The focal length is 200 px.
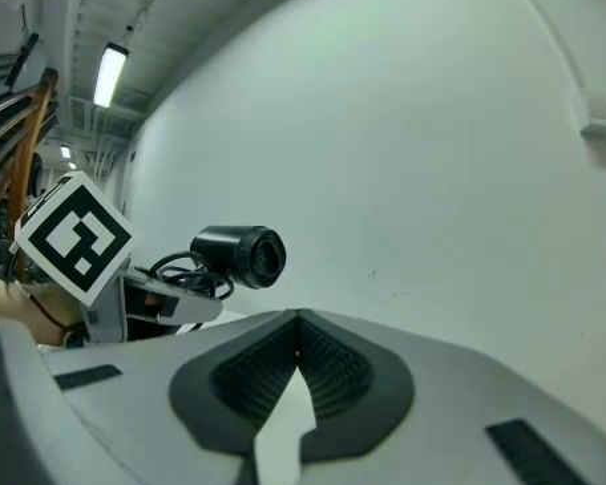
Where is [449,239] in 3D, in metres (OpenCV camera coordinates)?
(0.301, 0.004, 0.366)

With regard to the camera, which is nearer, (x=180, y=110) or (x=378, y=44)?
(x=378, y=44)

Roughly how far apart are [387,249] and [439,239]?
11.3cm

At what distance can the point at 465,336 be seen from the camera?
34.7 cm

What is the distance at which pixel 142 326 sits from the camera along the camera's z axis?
165 mm

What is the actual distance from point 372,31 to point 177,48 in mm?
1929

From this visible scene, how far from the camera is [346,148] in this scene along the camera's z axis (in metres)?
0.482

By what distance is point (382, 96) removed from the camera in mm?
414

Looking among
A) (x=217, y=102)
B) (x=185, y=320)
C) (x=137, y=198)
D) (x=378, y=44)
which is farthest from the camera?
(x=137, y=198)

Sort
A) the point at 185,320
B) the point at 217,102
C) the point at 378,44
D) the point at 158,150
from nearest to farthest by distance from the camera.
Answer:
the point at 185,320 → the point at 378,44 → the point at 217,102 → the point at 158,150

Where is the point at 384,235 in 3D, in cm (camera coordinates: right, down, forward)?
(18.6, -1.2, 44.4)

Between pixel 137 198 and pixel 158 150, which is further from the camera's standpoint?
pixel 137 198

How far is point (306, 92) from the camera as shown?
1.773 ft

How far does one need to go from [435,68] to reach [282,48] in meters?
0.622

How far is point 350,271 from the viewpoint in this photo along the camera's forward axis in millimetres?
496

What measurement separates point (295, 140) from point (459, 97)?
0.461m

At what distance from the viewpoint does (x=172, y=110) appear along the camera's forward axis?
126.0cm

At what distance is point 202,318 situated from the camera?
187 millimetres

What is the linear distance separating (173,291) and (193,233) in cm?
90.3

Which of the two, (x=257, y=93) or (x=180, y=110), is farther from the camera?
(x=180, y=110)

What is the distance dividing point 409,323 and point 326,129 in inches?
21.22

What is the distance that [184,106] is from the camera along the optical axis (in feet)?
3.656

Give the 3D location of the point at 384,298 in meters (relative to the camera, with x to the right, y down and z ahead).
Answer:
(0.186, 0.132, 0.449)
